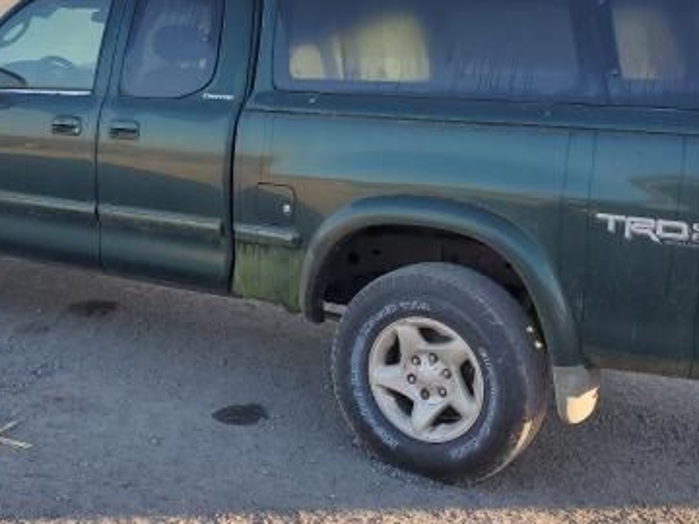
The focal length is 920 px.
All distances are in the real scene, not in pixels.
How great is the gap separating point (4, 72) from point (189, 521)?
9.06 feet

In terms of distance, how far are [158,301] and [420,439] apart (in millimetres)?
2614

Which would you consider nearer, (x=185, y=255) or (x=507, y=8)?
(x=507, y=8)

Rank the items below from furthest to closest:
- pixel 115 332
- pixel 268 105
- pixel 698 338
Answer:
pixel 115 332 → pixel 268 105 → pixel 698 338

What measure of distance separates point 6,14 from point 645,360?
374 cm

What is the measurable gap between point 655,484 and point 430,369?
3.38 feet

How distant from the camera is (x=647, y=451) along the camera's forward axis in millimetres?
4087

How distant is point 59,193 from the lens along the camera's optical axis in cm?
460

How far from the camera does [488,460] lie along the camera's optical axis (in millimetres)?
3582

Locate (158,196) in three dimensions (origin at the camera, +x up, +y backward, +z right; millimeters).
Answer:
(307, -4287, -900)

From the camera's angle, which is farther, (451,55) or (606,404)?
(606,404)

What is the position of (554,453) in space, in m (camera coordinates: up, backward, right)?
(-0.82, -4.02, 0.88)

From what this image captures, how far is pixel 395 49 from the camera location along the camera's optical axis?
3779 millimetres

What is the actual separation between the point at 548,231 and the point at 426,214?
470 mm

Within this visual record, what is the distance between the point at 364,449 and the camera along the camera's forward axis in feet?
12.9

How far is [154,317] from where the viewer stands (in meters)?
5.53

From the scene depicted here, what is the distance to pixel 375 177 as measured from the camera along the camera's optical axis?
145 inches

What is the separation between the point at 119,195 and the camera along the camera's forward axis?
4.40 metres

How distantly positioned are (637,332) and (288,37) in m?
1.93

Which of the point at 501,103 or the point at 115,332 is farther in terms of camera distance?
the point at 115,332

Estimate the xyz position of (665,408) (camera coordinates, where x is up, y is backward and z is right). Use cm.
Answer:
(-70, -453, 152)

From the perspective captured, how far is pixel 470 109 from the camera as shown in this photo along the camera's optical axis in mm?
3539

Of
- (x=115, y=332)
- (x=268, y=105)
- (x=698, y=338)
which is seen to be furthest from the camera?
(x=115, y=332)
